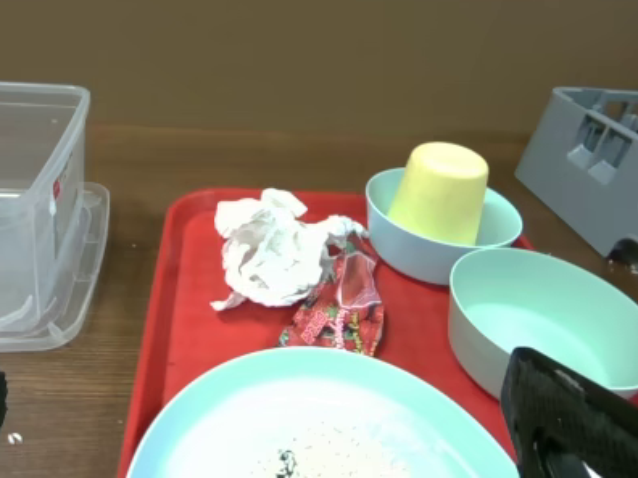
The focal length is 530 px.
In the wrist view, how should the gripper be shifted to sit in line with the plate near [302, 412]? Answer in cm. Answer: right by 2.7 centimeters, down by 16.2 centimeters
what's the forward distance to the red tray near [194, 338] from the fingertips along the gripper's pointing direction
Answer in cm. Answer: 18.8 centimeters
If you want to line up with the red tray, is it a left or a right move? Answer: left
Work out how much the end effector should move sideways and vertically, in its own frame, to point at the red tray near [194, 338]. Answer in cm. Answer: left by 3.8 centimeters, down by 16.1 centimeters
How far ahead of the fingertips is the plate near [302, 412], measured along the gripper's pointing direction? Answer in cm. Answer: 13.1 centimeters
